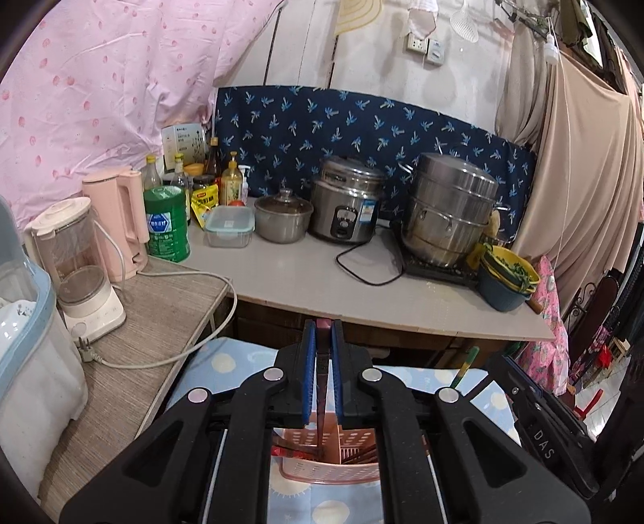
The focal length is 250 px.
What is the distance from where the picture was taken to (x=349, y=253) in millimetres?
786

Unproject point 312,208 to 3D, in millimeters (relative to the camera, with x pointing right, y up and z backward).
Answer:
(-33, 167, -771)

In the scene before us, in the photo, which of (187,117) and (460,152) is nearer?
(187,117)

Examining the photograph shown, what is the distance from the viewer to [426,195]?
2.168 ft

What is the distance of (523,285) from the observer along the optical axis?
1.797 feet

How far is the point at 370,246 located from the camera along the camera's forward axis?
0.861m

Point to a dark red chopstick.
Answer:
[322, 403]

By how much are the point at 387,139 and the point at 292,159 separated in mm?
398

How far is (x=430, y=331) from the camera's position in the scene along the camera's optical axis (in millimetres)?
545

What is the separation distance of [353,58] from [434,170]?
26.01 inches

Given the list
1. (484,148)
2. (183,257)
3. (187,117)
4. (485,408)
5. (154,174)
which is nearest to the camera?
(485,408)

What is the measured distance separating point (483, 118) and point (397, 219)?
2.251 feet

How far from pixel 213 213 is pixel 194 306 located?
15.34 inches

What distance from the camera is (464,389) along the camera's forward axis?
16.55 inches

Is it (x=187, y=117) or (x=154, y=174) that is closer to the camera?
(x=154, y=174)

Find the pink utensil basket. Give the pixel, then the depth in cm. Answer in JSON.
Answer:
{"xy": [330, 470], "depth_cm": 20.1}

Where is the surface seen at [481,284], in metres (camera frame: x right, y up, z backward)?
(0.527, -0.076, -0.700)

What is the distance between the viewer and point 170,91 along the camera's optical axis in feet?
1.848

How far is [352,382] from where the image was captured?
0.077 m
